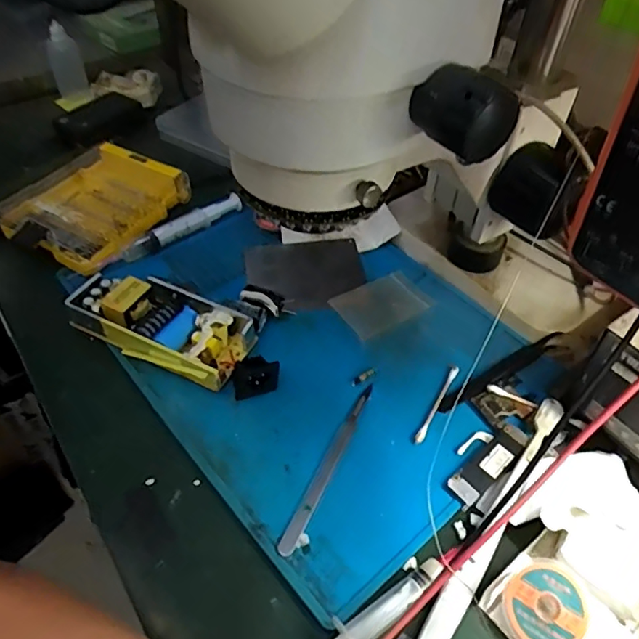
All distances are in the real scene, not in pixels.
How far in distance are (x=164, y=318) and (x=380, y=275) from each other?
0.179 meters

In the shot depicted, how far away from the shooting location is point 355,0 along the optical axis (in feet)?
0.582

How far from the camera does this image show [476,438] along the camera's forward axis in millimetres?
354

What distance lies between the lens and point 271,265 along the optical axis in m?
0.461

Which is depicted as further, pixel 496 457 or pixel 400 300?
pixel 400 300

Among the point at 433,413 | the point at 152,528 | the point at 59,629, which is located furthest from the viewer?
the point at 433,413

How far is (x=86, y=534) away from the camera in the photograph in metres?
1.000

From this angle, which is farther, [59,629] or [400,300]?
[400,300]

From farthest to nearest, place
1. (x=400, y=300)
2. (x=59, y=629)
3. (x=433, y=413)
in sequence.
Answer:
(x=400, y=300), (x=433, y=413), (x=59, y=629)

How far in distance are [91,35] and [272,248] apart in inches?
15.04

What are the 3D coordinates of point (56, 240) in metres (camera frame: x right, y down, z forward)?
(-0.210, -0.063, 0.429)

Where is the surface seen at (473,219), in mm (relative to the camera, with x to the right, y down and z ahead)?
(108, -70, 378)

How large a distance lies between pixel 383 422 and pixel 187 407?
5.20 inches

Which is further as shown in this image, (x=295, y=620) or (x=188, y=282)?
(x=188, y=282)

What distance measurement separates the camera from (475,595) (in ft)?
0.945

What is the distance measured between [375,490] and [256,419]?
9.1 cm

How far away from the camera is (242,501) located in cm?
32.7

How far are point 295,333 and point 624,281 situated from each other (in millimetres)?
225

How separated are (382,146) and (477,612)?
24.4cm

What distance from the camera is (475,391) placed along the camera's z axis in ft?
1.230

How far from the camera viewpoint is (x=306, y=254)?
0.474m

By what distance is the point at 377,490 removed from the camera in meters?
0.332

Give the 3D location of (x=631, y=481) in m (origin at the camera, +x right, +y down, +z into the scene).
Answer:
(0.192, 0.100, 0.332)
